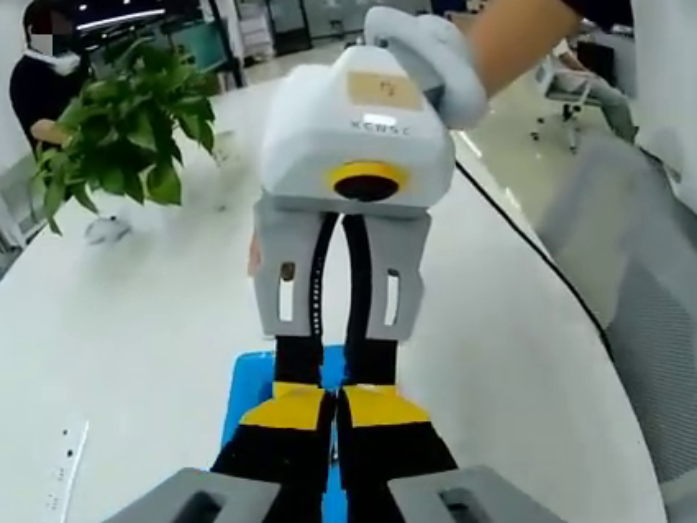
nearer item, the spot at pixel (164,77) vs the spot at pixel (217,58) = the spot at pixel (164,77)
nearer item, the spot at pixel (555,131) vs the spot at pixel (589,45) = the spot at pixel (555,131)
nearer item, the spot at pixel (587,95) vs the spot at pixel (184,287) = the spot at pixel (184,287)
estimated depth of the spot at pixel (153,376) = 0.34 m
